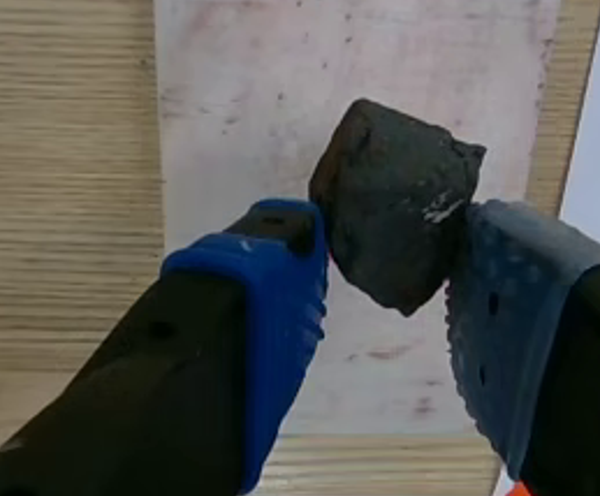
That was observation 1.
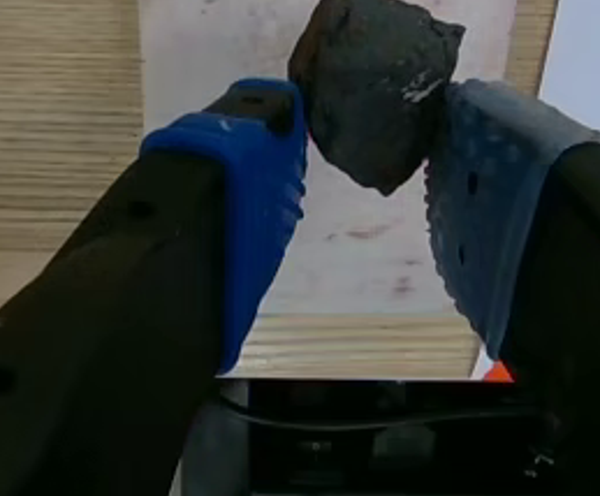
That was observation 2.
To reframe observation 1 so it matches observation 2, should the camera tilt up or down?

down

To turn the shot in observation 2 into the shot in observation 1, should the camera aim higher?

yes

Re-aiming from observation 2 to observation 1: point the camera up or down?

up

